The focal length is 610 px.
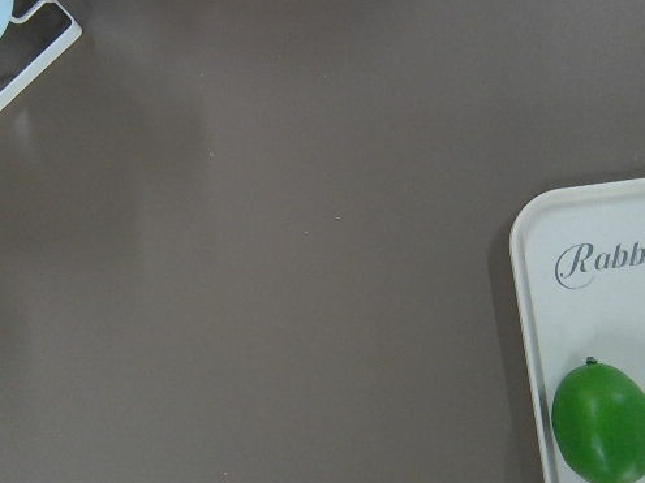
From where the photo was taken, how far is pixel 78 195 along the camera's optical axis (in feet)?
1.252

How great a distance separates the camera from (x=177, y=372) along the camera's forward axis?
0.377 meters

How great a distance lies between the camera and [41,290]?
1.234 ft

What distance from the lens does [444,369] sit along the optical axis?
15.14 inches

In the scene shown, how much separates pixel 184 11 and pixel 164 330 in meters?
0.207

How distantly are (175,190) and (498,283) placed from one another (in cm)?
21.4

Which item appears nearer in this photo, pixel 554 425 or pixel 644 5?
pixel 554 425

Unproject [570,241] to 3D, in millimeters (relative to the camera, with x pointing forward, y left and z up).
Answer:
(392, -156, 0)

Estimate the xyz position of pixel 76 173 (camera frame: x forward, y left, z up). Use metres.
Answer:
(0.382, 0.158, 0.044)

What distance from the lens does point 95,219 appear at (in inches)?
15.00

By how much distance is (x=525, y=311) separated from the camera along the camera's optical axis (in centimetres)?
37.8

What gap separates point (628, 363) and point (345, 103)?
0.242 meters

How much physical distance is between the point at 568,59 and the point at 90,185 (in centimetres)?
31.9

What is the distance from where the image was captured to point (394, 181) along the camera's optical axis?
0.391 meters

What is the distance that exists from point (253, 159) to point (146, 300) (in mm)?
113

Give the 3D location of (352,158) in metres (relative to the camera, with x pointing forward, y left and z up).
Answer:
(0.391, -0.019, 0.054)

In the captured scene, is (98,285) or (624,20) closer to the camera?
(98,285)

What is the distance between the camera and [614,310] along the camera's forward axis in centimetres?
39.0

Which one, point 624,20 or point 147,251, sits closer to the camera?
point 147,251

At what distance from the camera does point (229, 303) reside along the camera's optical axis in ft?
1.250

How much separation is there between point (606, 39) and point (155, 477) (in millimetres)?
402
